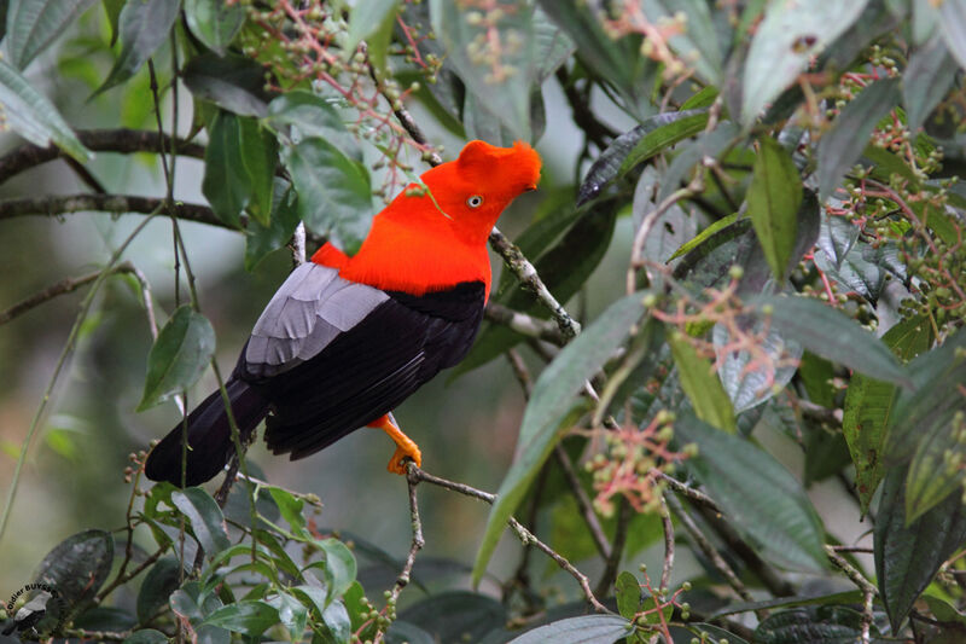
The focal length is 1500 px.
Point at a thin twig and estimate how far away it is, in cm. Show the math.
Position in the image: (517, 531)
Endpoints: (411, 463), (609, 610)
Span in pixels = sqrt((609 - 411)^2 + (610 - 463)^2) = 247 px
True span: about 14.7 cm
Depth = focal length * true span / span in pixels = 1500 * 14.7 / 247 = 89.3 cm
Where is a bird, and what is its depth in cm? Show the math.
Position in the image: (362, 322)
Endpoints: (178, 485), (536, 155)
Span in pixels = sqrt((536 - 178)^2 + (485 - 155)^2) = 487 px
True span: about 33.3 cm
Depth = focal length * true span / span in pixels = 1500 * 33.3 / 487 = 102.6 cm
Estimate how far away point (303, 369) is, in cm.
98.6
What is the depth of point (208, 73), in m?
0.761
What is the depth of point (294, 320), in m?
0.969
